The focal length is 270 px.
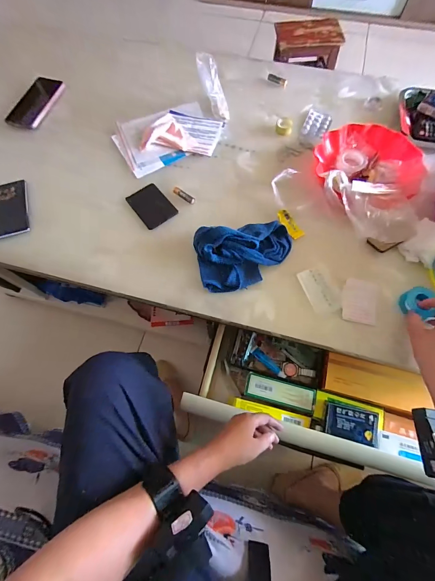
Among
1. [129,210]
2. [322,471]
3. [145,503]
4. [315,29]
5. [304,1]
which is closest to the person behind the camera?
[145,503]

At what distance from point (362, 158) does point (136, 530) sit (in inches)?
27.88

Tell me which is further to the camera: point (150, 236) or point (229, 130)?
point (229, 130)

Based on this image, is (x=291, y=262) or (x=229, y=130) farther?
(x=229, y=130)

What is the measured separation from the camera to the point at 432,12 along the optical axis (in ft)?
4.928

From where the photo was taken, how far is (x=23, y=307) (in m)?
1.039

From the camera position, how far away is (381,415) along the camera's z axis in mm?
569

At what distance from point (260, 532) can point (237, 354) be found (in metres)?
0.313

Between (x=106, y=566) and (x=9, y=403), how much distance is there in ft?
3.548

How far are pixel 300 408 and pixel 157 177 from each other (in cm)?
56.4

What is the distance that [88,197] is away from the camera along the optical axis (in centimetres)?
56.8

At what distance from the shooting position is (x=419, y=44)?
4.902 feet

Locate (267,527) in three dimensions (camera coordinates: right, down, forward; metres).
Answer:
(0.090, 0.423, 0.489)

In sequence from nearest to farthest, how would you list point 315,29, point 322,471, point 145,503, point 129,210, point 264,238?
1. point 145,503
2. point 264,238
3. point 129,210
4. point 322,471
5. point 315,29

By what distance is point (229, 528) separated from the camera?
17.94 inches

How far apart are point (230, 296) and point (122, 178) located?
1.139ft

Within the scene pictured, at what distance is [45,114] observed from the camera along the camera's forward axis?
0.645m

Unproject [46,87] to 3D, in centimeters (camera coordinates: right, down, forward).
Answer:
(-40.8, -48.4, 65.7)

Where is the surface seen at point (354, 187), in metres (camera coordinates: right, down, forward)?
(0.234, -0.177, 0.470)

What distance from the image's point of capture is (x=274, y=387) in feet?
1.909

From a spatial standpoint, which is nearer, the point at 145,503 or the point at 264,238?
the point at 145,503

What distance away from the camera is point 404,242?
1.636 ft

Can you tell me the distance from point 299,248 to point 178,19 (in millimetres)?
1257
